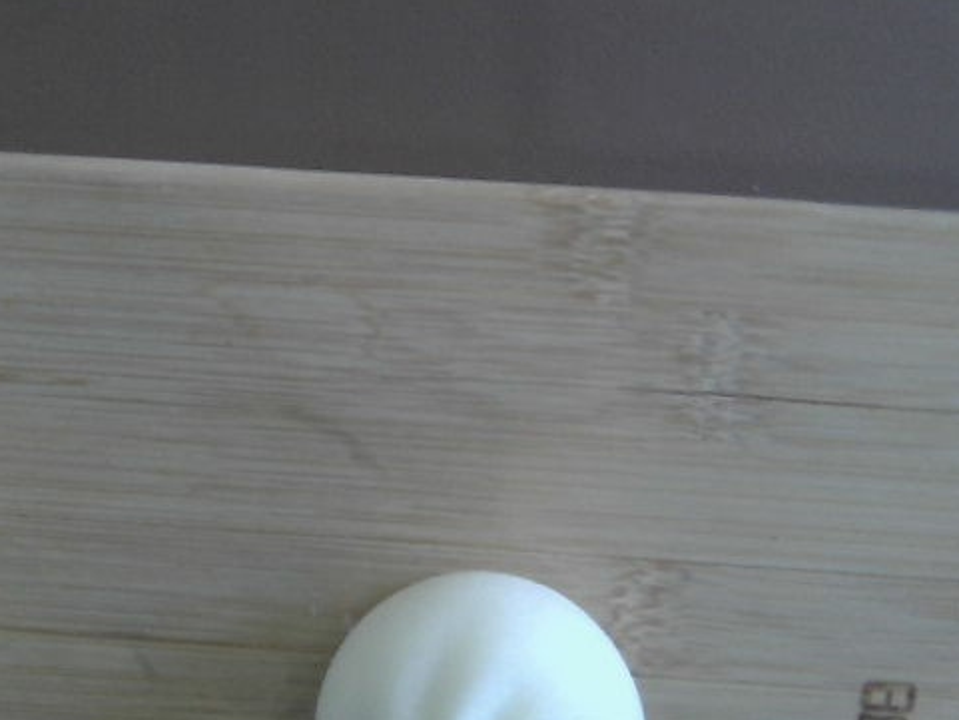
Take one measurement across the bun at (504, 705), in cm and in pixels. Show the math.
True size ≈ 5.3 cm
Endpoints: (318, 705), (642, 705)
Size in pixels = 642 - 318 = 324 px
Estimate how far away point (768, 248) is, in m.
0.16
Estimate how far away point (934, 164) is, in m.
0.17
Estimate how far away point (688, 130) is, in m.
0.17
